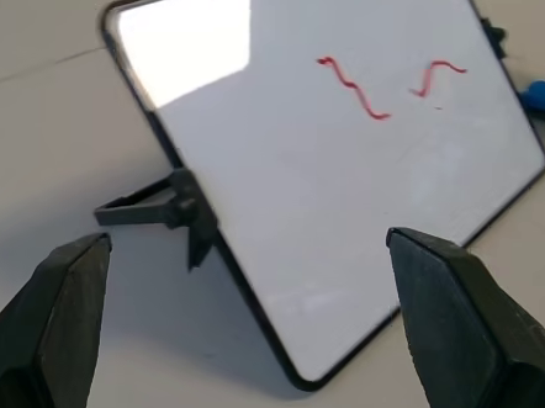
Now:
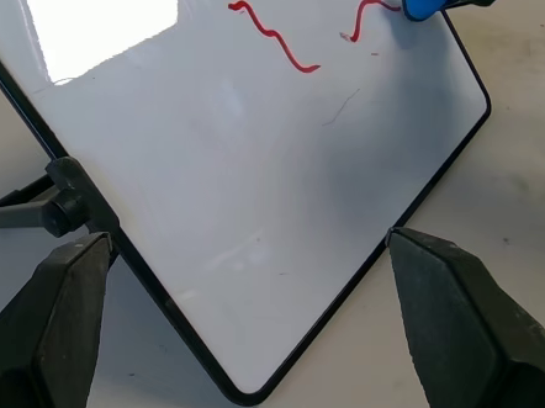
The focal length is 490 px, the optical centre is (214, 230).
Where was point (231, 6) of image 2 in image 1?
[319, 61]
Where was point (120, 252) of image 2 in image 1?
[213, 248]
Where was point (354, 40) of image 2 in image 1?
[422, 95]
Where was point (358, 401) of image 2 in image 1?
[405, 404]
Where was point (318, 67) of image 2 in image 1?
[389, 115]
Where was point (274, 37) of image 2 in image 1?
[353, 88]
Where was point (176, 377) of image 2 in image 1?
[246, 364]
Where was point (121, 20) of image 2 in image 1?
[233, 66]
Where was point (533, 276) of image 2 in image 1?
out of view
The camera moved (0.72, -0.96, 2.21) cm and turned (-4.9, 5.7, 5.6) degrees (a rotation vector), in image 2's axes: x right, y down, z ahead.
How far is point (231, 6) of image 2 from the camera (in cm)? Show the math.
In image 1: (319, 61)
Lens distortion: small
Corrected for the turn = (319, 61) rotated by (4.9, -5.7, -5.6) degrees = (252, 8)
Disparity in x = 252 − 231 = 21 px
Pixels from centre = 252 − 214 = 38 px
Depth = (focal length × move right − pixels from centre × move ahead) ÷ disparity = (490 × 0.72 − 38 × 2.21) ÷ 21 = (352.8 − 83.98) ÷ 21 = 268.82 ÷ 21 = 12.8 cm
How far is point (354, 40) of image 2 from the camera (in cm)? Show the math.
In image 1: (422, 95)
Lens distortion: small
Corrected for the turn = (422, 95) rotated by (4.9, -5.7, -5.6) degrees = (356, 37)
Disparity in y = 37 − 40 = -3 px, too small to triangulate
Estimated depth ≈ 14.6 cm
